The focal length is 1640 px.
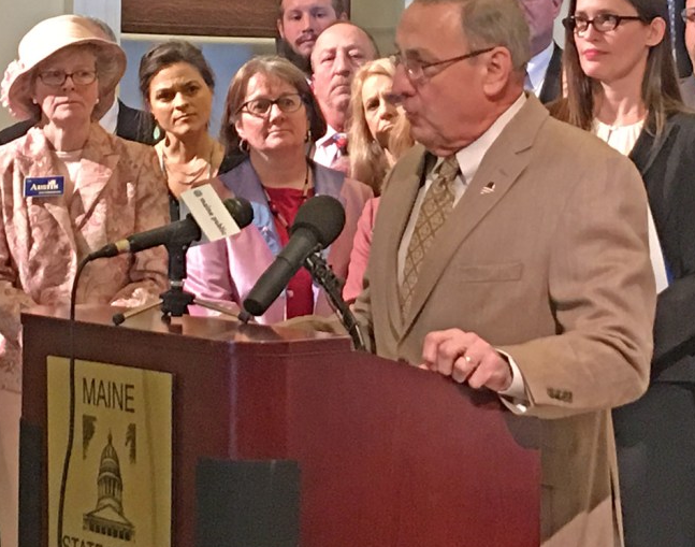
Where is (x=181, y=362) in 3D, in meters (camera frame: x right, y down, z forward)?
(-0.19, 0.10, 1.85)

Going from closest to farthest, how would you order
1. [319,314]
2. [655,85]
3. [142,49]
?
[655,85] → [319,314] → [142,49]

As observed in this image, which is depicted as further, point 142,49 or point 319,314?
point 142,49

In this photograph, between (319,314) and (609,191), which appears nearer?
(609,191)

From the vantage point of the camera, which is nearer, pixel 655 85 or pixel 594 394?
pixel 594 394

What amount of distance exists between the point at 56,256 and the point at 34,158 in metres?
0.25

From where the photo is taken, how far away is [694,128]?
3063 millimetres

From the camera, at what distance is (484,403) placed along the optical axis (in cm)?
203

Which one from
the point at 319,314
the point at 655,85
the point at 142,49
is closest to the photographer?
the point at 655,85

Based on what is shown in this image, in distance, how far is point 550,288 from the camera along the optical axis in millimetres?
2230

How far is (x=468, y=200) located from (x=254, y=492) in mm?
666

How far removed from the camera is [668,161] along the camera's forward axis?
9.92 feet

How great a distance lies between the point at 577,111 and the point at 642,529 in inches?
31.9

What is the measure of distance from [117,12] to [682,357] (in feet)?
9.27

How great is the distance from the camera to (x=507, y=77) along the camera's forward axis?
231 cm

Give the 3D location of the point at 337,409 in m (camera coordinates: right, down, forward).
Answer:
(-0.01, 0.15, 1.85)

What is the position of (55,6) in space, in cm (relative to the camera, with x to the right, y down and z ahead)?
(-92, -84, 519)

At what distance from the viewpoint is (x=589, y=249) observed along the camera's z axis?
220 centimetres

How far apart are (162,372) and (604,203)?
70 centimetres

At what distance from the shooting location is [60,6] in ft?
17.1

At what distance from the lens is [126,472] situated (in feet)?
6.31

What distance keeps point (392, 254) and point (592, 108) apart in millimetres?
919

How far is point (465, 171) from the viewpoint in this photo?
7.74ft
